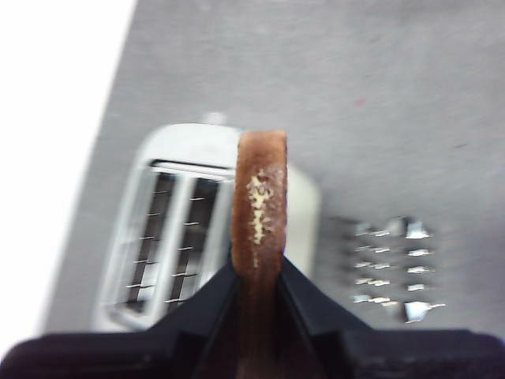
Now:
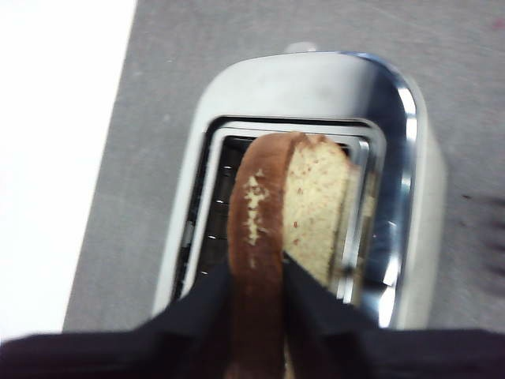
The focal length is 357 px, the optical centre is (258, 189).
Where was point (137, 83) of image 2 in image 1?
[114, 123]
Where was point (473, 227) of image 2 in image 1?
[336, 240]
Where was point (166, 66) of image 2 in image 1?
[137, 111]
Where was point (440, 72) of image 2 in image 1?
[322, 132]
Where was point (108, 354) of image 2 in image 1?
on the gripper
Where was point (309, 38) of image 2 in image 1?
[242, 100]
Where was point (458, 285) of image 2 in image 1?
[325, 280]
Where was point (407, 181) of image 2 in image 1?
hidden
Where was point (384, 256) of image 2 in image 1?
hidden
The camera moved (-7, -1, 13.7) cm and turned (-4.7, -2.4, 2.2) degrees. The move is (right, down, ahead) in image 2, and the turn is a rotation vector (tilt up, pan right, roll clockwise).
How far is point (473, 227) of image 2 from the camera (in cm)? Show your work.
Match in image 1: (336, 240)
Lens distortion: small
Corrected for the turn = (336, 240) rotated by (4.7, 2.4, -2.2) degrees = (352, 207)
Shift in x = 352 - 473 = -121 px
Pixels from centre = 352 - 258 = 94 px
Depth = (focal length × move right - pixels from centre × move ahead) / shift = (357 × (-7) - 94 × 13.7) / (-121) = (-2499 - 1287.8) / (-121) = -3786.8 / (-121) = 31.3 cm
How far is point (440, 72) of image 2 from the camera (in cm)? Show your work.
Match in image 1: (322, 132)
Lens distortion: small
Corrected for the turn = (322, 132) rotated by (4.7, 2.4, -2.2) degrees = (336, 98)
Shift in x = 336 - 440 = -104 px
Pixels from centre = 336 - 258 = 78 px
Depth = (focal length × move right - pixels from centre × move ahead) / shift = (357 × (-7) - 78 × 13.7) / (-104) = (-2499 - 1068.6) / (-104) = -3567.6 / (-104) = 34.3 cm
